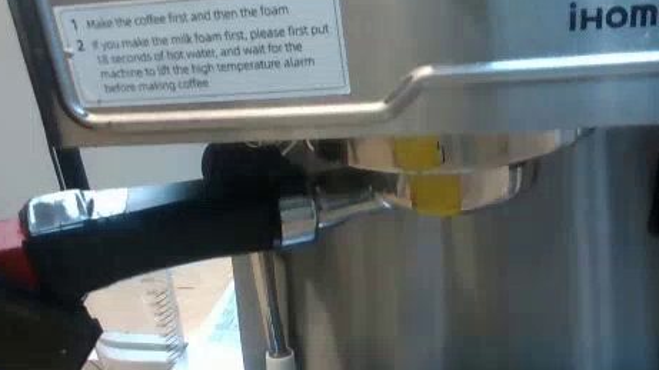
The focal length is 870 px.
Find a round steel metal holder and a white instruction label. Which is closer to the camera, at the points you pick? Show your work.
Round steel metal holder: pixel (458, 183), depth ≈ 26.2 cm
White instruction label: pixel (206, 46), depth ≈ 20.9 cm
Compare the depths: 20.9 < 26.2
Closer to the camera: white instruction label
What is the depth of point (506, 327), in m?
0.362
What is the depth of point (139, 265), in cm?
26.8
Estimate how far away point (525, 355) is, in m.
0.367
